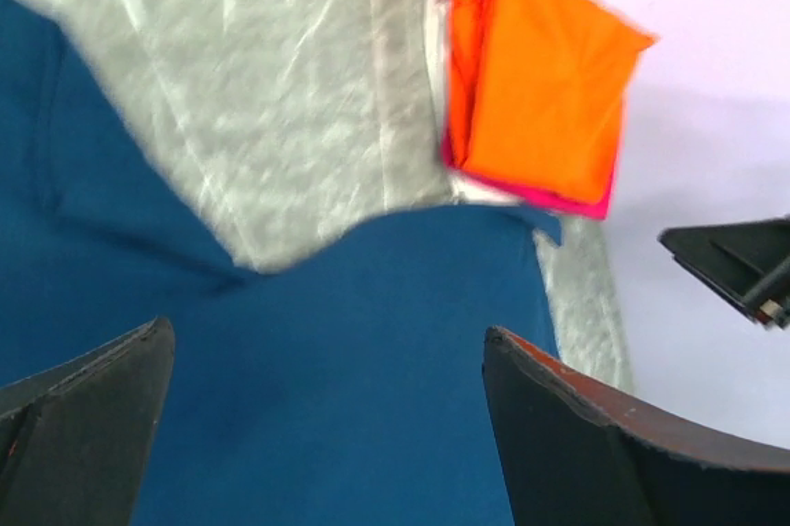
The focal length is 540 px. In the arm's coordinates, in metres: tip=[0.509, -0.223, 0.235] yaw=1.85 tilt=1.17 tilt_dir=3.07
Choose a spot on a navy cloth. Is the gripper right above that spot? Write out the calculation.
Navy cloth: pixel (324, 467)
Spot straight below the gripper: (109, 347)
Gap right in the image ≈ 0.160 m
Gap up in the image ≈ -0.084 m
Image right, in the arm's axes = (cos(yaw), sin(yaw)) = (cos(1.85), sin(1.85)) = (-0.276, 0.961)
Image up, in the arm's axes = (-sin(yaw), cos(yaw)) = (-0.961, -0.276)
Move = gap right · image right + gap up · image up = 0.160 · (-0.276, 0.961) + (-0.084) · (-0.961, -0.276) = (0.037, 0.177) m
Target = tip + move = (0.509, -0.223) + (0.037, 0.177) = (0.546, -0.046) m
Length of the move = √(0.037² + 0.177²) = 0.181 m
Lined up (within 0.02 m)? 0.181 ≥ 0.02, so no
